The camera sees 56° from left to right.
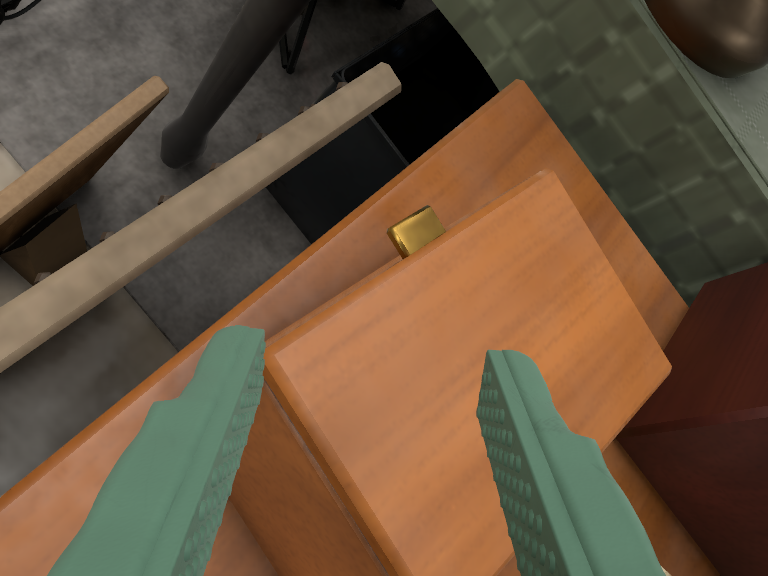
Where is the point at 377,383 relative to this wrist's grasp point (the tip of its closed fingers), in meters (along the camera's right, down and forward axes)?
(0.000, 0.013, 0.078)

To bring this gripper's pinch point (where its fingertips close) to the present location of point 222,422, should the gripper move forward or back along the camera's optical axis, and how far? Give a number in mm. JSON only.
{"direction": "back", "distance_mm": 45}

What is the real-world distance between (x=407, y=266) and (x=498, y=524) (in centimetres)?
9.7

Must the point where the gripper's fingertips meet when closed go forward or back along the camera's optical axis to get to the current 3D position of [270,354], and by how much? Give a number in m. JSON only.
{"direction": "forward", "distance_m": 0.062}

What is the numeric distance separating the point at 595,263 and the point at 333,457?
6.18 inches

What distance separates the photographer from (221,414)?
0.125m

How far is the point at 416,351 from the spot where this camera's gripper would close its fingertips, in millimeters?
92

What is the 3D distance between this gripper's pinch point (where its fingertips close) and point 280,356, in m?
0.069

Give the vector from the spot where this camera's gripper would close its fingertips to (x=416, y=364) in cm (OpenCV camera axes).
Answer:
(1.4, 0.8, 8.9)

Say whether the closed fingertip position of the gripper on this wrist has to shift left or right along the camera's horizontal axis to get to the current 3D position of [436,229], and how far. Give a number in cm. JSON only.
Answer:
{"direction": "right", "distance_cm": 2.3}

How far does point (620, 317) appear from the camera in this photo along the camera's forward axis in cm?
32.0

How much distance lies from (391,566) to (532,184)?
169 millimetres

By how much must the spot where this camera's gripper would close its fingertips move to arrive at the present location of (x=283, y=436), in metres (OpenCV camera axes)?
(-0.031, 0.031, 0.078)

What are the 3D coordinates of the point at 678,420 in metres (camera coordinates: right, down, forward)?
(0.166, 0.075, 0.410)

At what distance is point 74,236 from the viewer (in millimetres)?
927

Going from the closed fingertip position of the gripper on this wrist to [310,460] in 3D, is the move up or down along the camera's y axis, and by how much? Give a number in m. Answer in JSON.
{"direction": "down", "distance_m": 0.038}

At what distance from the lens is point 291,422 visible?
0.239m

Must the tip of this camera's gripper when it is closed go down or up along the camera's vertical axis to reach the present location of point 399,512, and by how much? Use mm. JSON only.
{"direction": "down", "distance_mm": 54}

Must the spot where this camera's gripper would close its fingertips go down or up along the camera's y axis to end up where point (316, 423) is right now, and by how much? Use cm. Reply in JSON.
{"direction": "down", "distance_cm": 2.4}

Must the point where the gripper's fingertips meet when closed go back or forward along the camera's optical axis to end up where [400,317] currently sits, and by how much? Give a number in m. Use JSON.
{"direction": "forward", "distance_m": 0.091}
